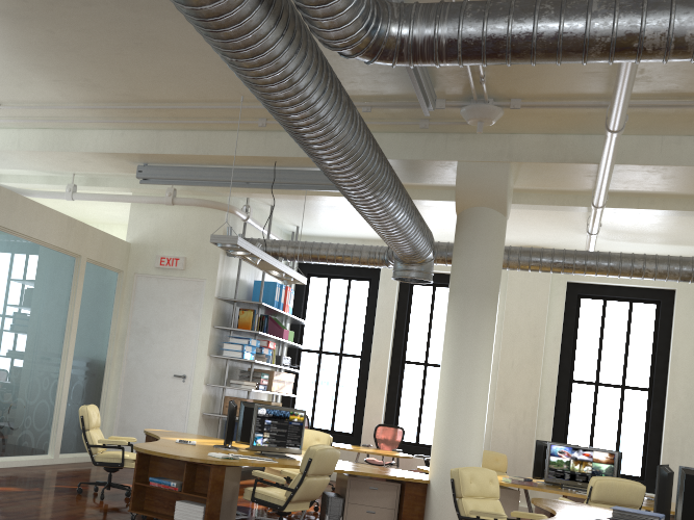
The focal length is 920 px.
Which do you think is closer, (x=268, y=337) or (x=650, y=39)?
(x=650, y=39)

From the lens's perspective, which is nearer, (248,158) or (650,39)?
(650,39)

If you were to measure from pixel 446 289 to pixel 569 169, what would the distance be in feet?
44.7

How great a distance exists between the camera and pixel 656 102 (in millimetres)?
9003

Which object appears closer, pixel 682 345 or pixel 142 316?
pixel 142 316

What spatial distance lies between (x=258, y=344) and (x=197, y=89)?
5.95 meters

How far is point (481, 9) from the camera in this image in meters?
5.28

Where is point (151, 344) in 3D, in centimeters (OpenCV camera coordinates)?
(-301, 132, 1419)

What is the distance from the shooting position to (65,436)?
12.9 metres

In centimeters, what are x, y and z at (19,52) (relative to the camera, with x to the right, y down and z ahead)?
(-318, -207, 873)

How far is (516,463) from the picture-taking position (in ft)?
53.3

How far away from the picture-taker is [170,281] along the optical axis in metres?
14.3

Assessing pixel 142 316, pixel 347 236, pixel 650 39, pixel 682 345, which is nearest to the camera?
pixel 650 39

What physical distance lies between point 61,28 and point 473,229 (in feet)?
16.1

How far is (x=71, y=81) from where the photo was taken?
9.54m

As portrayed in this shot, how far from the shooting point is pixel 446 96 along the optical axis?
928 centimetres

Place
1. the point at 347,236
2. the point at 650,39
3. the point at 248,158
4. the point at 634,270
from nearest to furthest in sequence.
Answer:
the point at 650,39, the point at 248,158, the point at 634,270, the point at 347,236

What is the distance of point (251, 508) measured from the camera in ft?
37.0

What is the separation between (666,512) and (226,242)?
451 centimetres

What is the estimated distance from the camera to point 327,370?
23240 mm

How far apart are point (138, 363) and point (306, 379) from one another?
9.30m

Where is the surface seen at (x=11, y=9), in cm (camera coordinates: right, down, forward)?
(-286, -219, 768)

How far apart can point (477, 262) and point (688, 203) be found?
11.3ft
